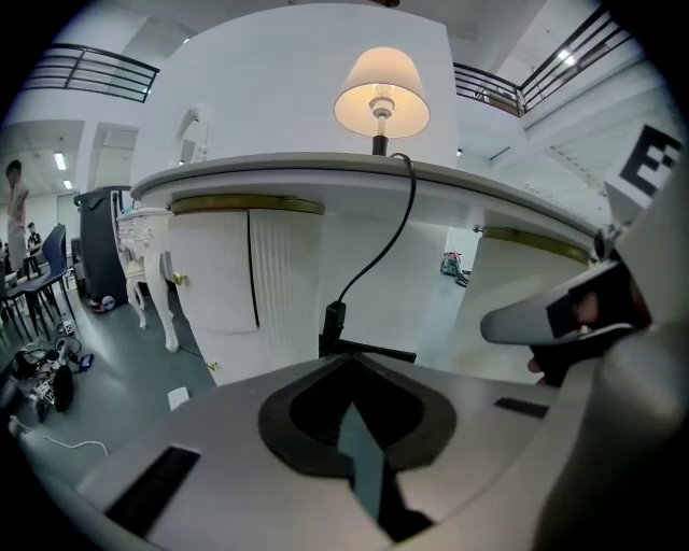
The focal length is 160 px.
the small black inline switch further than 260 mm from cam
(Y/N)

N

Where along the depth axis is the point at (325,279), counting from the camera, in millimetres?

813

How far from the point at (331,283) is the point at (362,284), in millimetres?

158

